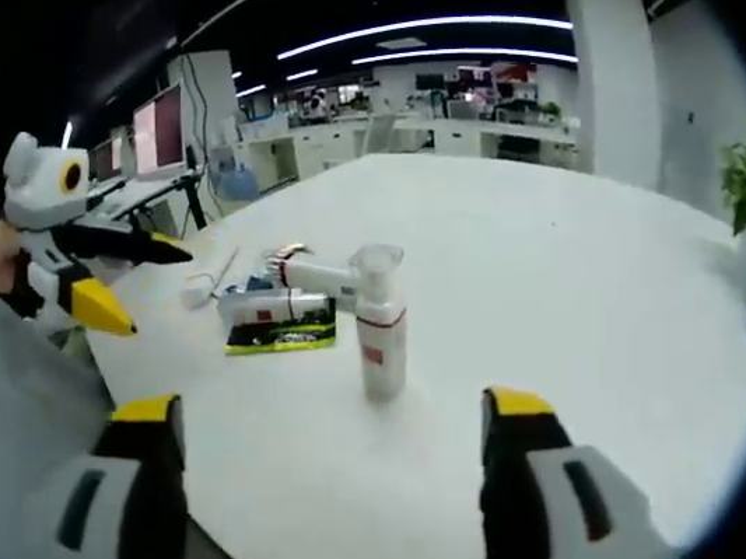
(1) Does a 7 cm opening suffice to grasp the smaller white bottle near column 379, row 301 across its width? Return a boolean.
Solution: true
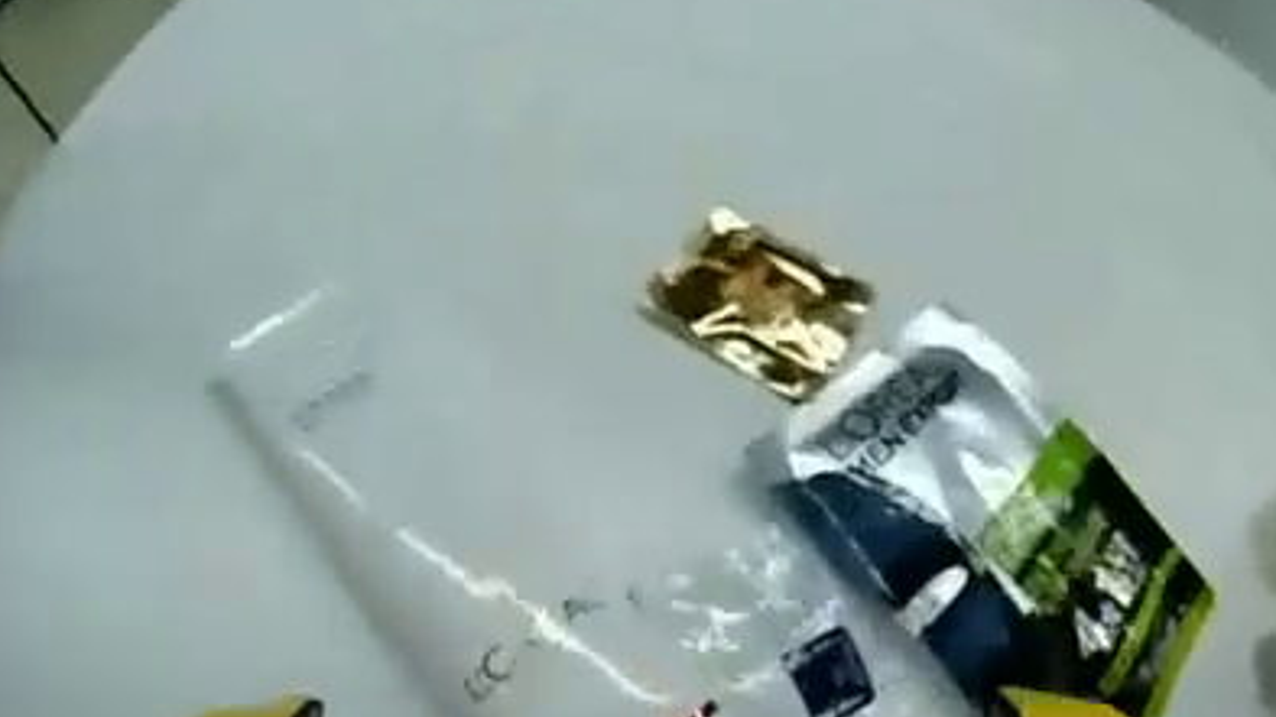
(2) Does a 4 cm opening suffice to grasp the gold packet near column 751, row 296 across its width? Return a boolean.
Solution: false
